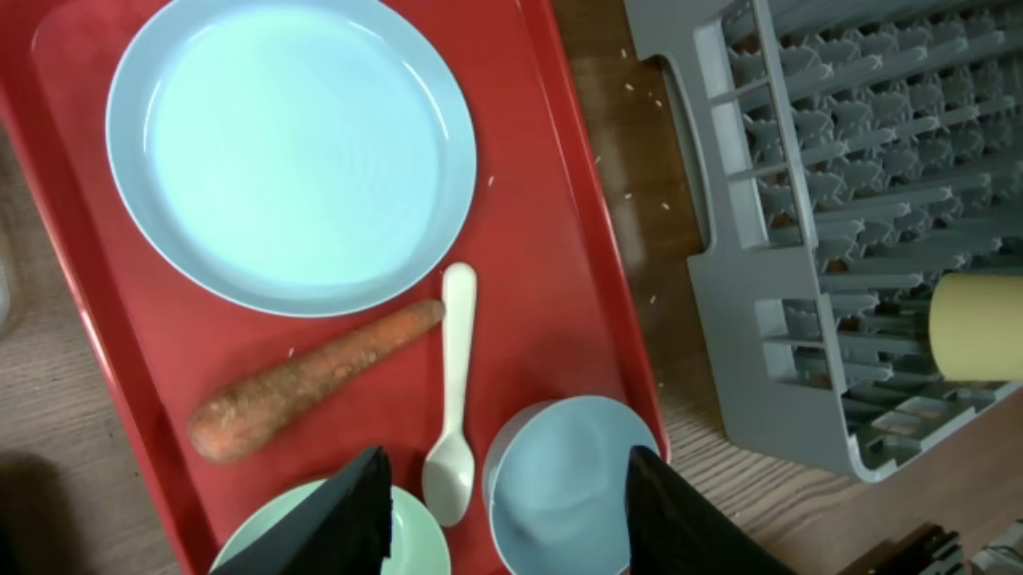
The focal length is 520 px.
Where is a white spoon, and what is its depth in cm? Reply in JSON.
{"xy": [449, 470], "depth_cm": 31.9}
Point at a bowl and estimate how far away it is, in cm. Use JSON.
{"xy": [555, 465], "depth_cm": 34.0}
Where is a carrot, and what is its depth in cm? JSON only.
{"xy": [235, 422], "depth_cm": 25.0}
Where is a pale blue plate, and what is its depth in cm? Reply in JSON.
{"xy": [293, 142], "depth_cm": 29.1}
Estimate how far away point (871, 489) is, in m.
0.486
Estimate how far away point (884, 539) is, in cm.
49.2
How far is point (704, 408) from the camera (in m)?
0.409
